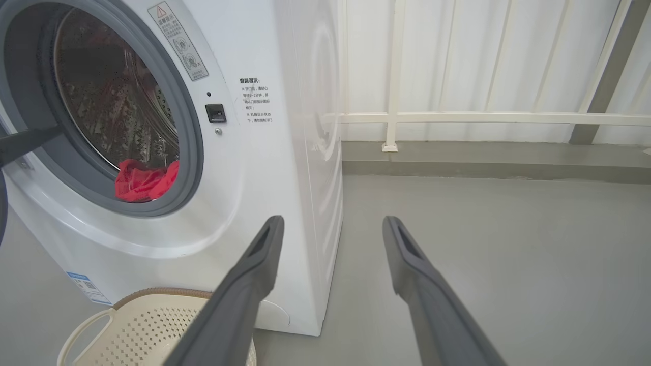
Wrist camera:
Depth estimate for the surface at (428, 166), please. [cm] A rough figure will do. 107cm.
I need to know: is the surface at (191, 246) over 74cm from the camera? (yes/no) No.
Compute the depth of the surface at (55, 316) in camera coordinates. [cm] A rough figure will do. Maybe 60cm.
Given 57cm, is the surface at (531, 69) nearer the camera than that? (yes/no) No.
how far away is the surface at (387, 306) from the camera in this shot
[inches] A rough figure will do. Close to 23in.
